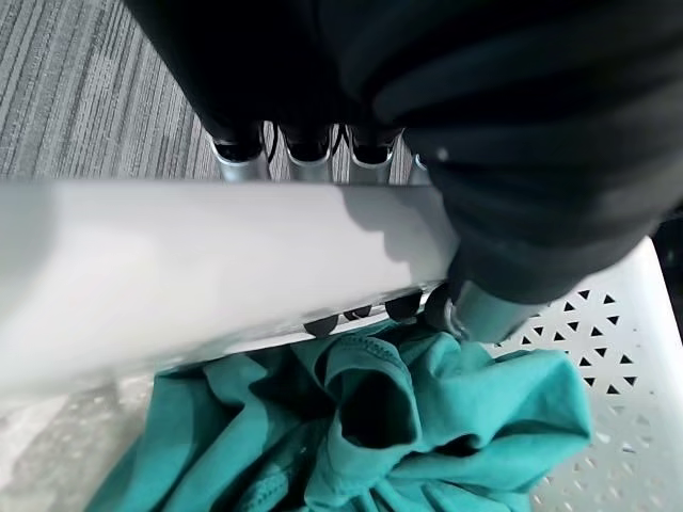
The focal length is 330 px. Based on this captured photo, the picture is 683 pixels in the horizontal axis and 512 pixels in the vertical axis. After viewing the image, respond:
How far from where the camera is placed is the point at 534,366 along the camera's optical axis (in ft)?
0.452

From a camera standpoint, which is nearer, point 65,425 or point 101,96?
point 65,425

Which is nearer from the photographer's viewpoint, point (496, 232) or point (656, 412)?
point (496, 232)

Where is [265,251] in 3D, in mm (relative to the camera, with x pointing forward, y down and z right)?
(67, -5, -17)

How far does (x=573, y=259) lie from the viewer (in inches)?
2.62

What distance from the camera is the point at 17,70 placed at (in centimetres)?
48.2

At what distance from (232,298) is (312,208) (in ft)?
0.083

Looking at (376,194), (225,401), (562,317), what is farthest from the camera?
(562,317)

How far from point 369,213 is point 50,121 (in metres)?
0.658

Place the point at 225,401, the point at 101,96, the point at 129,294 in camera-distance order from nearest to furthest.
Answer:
the point at 129,294, the point at 225,401, the point at 101,96

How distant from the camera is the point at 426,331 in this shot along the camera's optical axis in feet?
0.491

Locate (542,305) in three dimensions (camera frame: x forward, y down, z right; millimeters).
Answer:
(86, 8, 49)

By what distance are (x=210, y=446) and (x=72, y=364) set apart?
8.1 cm

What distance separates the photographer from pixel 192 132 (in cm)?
60.8

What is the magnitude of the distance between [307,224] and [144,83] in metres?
0.681

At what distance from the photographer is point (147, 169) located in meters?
0.567

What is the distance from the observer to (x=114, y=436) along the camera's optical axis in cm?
11.5

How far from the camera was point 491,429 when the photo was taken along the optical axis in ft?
0.413

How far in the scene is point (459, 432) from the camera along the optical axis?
121mm

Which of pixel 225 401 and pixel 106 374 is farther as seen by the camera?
pixel 225 401

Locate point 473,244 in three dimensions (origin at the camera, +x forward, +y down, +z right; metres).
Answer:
(0.078, -0.007, 0.029)

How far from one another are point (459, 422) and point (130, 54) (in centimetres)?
73.3

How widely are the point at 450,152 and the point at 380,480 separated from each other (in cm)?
11.0
